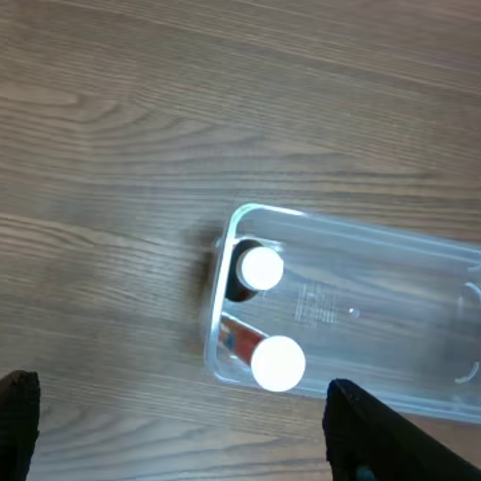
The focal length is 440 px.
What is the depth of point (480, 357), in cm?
43.7
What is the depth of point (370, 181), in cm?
43.8
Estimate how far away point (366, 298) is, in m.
0.427
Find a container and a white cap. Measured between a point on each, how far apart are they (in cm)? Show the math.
Container: at (456, 325), depth ≈ 43.7 cm
White cap: at (278, 361), depth ≈ 26.7 cm
Difference in the image plane ≈ 21.9 cm
Depth difference = 43.7 − 26.7 = 17.0 cm
Straight-line distance = √(difference in the image plane² + depth difference²) = √(21.9² + 17.0²) = 27.7 cm
